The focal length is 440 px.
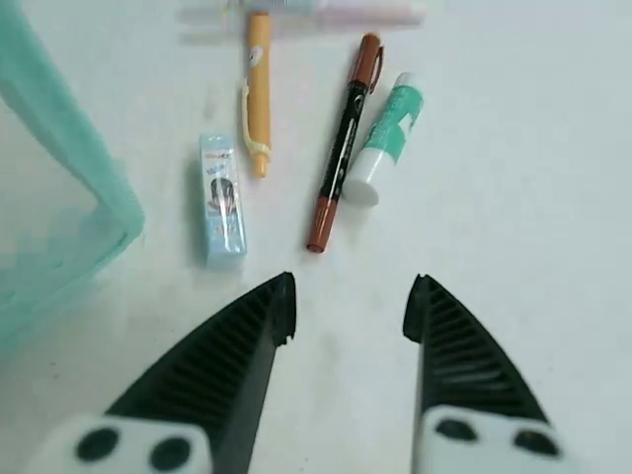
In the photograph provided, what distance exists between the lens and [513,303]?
0.239m

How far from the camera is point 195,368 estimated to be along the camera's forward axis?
97 mm

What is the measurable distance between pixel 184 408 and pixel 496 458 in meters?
0.057

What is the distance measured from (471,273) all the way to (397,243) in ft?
0.142

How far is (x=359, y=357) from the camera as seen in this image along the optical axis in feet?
0.693

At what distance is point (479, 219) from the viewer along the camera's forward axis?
0.260 meters

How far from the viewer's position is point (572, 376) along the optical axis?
0.754ft

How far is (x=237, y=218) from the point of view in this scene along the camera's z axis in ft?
0.713

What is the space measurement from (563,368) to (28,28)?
0.348 metres

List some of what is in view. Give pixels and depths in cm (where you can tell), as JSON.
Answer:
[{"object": "pale pen", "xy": [326, 13]}, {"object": "small blue case", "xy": [222, 200]}, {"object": "glue stick", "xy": [387, 138], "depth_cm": 24.8}, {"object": "brown marker", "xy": [345, 143], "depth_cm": 25.3}, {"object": "orange pen", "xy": [258, 89], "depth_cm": 25.8}, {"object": "worktop", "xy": [533, 148]}]

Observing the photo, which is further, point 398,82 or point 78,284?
point 398,82

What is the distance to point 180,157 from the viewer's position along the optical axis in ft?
0.771

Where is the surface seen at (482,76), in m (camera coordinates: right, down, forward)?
(0.111, -0.116, 0.322)

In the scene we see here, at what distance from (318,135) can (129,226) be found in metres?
0.115

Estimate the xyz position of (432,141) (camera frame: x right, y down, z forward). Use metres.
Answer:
(0.065, -0.060, 0.279)

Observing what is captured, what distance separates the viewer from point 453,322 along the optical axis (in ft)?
0.369

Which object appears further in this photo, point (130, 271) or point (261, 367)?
point (130, 271)
